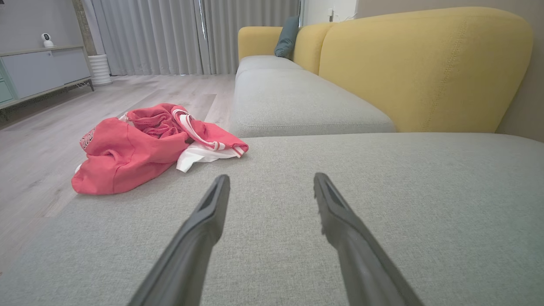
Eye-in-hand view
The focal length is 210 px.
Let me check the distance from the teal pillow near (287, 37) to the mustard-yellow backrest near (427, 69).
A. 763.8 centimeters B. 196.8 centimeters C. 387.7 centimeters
B.
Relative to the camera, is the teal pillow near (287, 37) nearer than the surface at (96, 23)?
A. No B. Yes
B.
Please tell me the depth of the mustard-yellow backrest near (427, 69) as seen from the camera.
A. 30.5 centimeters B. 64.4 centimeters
B.
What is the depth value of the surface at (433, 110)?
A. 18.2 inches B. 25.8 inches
B.
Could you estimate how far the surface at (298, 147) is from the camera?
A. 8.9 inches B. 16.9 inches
B.
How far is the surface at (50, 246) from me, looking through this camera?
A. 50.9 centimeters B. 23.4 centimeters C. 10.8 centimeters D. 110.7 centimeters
B.
